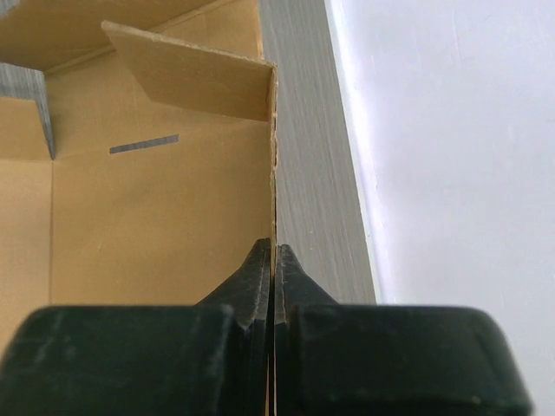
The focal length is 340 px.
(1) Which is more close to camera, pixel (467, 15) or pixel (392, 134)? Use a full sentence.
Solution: Of pixel (467, 15) and pixel (392, 134), the camera is closer to pixel (467, 15).
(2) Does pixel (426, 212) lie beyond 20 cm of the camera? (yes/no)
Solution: yes
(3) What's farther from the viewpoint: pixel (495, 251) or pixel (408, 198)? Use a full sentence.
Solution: Out of pixel (495, 251) and pixel (408, 198), the one further from the camera is pixel (408, 198).
